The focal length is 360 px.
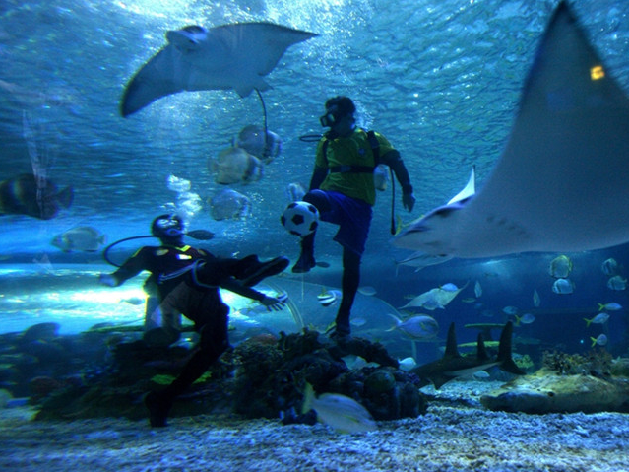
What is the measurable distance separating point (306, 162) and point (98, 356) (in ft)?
23.8

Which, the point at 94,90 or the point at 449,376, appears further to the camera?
the point at 94,90

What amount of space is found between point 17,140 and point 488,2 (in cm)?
1096

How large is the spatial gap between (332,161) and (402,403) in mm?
2836

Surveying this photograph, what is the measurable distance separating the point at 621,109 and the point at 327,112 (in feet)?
10.4

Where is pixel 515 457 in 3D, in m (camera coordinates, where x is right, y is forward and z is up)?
(1.29, 2.21, -1.42)

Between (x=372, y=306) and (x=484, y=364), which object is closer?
(x=484, y=364)

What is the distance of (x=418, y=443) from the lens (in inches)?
102

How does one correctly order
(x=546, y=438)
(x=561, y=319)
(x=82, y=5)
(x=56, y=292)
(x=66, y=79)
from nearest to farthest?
(x=546, y=438) → (x=82, y=5) → (x=66, y=79) → (x=56, y=292) → (x=561, y=319)

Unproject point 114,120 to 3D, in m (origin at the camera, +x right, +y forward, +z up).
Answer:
(-4.59, 8.57, 2.66)

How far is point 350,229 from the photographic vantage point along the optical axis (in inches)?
167

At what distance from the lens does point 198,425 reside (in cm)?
362

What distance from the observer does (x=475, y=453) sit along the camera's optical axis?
231 cm

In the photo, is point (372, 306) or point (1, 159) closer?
point (1, 159)

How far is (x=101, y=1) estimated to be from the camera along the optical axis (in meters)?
5.66

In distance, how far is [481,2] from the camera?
6024mm

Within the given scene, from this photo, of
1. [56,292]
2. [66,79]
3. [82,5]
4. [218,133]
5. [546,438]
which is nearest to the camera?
[546,438]

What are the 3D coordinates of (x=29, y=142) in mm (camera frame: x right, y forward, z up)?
(-7227, 9554, 2374)

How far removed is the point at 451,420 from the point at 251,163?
382 centimetres

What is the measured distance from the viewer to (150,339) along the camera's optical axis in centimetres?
452

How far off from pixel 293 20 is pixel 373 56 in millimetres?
1813

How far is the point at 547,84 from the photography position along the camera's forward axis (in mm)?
1622

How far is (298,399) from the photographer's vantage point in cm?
366
